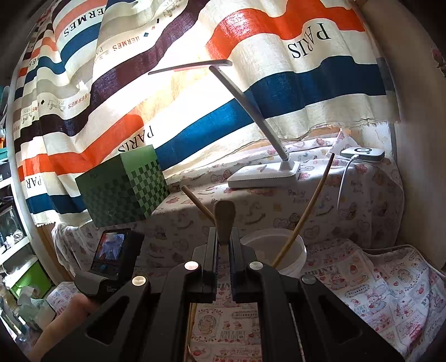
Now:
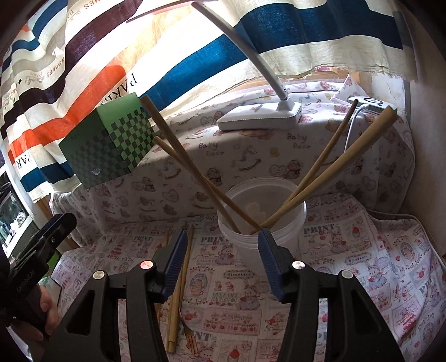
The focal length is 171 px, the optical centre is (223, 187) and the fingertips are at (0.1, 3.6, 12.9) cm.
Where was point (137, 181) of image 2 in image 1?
[150, 228]
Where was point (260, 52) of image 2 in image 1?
[266, 118]
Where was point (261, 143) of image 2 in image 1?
[266, 199]
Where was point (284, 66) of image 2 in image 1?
[286, 131]
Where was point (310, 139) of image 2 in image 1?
[308, 193]
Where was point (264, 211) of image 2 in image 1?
[268, 259]
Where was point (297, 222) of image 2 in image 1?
[297, 265]
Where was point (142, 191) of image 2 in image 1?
[153, 238]
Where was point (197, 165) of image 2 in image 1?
[212, 214]
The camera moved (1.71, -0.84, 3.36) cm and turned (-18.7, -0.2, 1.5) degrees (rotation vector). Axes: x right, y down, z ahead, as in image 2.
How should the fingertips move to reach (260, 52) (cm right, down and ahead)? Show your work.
Same point in image 1: (266, 118)
Lens distortion: too large to triangulate
Depth: about 18.9 cm
Right of the camera: about 5.5 cm
Down from the camera: about -19.9 cm
Offset = (right, down, depth) - fingertips = (5.5, -19.9, 18.9) - (0.1, 3.6, 12.9) = (5.4, -23.5, 6.0) cm
Is that point where the fingertips would close? no
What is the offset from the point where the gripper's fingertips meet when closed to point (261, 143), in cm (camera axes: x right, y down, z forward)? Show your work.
Same point in image 1: (266, 199)
Lens distortion: small
Without the rotation = (266, 199) rotated by (18.7, 0.2, -1.5) degrees = (268, 141)
Parallax in x = 268 - 261 = 7 px, too small to triangulate
Depth: about 24.1 cm
Right of the camera: about 5.6 cm
Down from the camera: about -6.5 cm
Offset = (right, down, depth) - fingertips = (5.6, -6.5, 24.1) - (0.1, 3.6, 12.9) = (5.5, -10.1, 11.2) cm
Is that point where the fingertips would close? no
